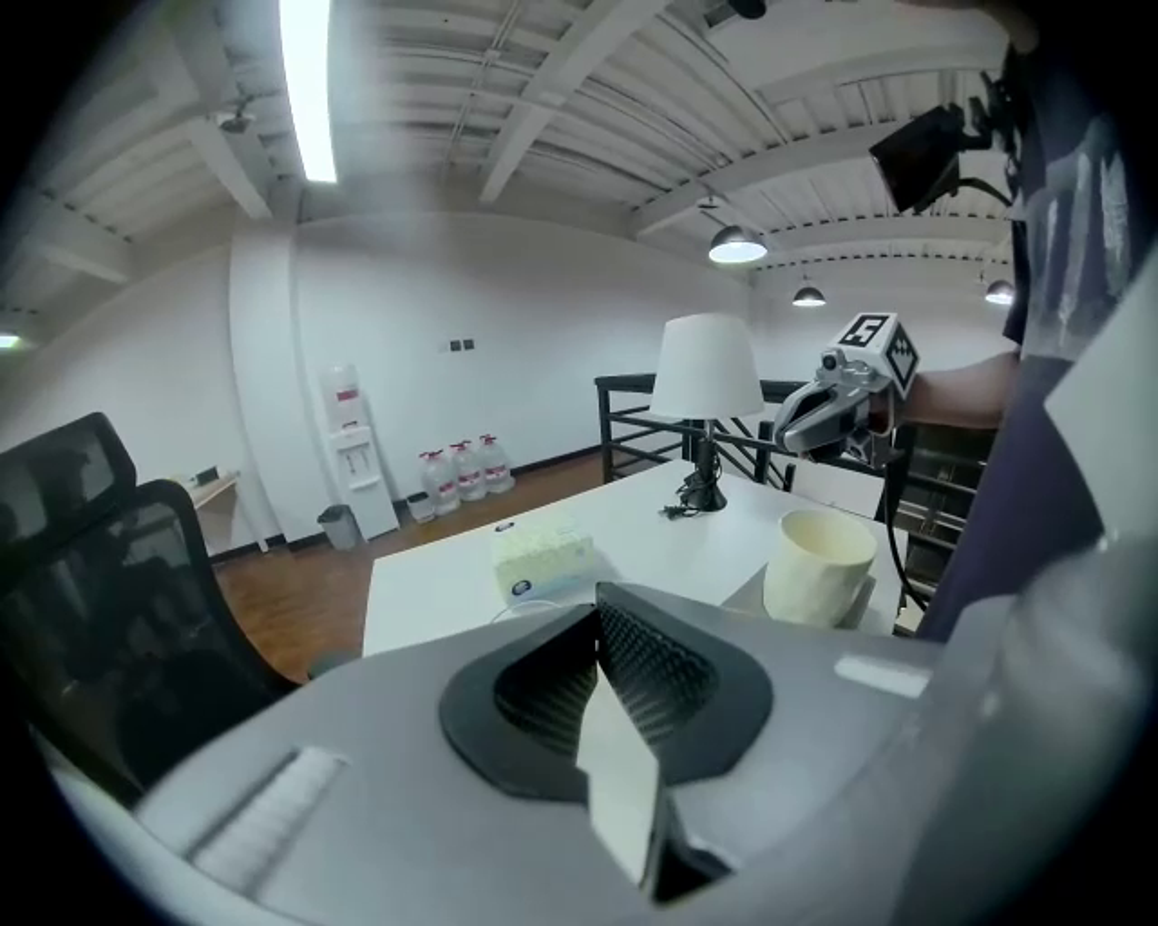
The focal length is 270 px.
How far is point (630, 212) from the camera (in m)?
2.54
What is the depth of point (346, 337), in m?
1.71
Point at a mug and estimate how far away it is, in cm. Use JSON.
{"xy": [806, 565], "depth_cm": 16.3}
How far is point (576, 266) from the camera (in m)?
2.50
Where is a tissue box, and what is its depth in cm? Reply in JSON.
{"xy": [540, 554], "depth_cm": 32.7}
